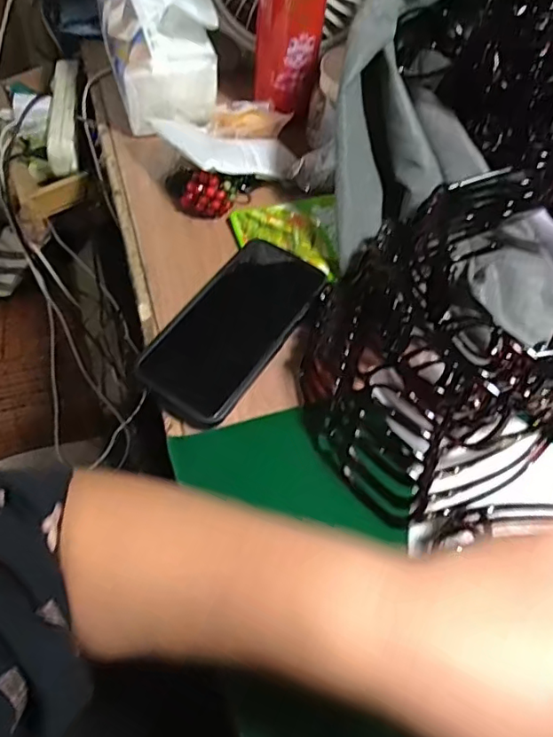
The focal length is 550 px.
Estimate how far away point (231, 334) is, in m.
0.425
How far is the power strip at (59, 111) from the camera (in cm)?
69.7
